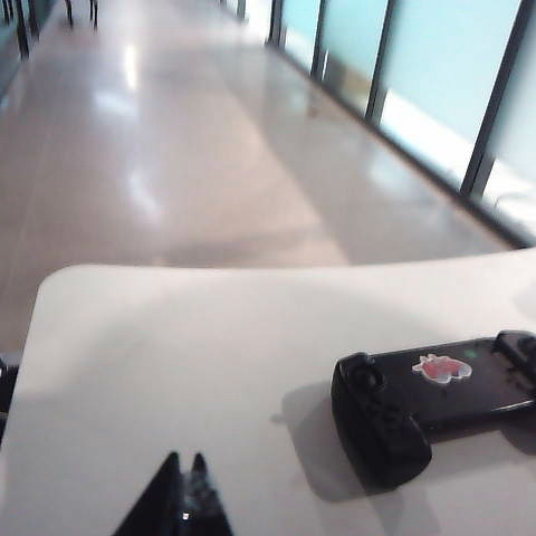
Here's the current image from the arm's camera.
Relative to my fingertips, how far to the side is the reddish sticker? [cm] 18.9cm right or so.
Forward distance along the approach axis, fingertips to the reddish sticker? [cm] Approx. 28.6cm.
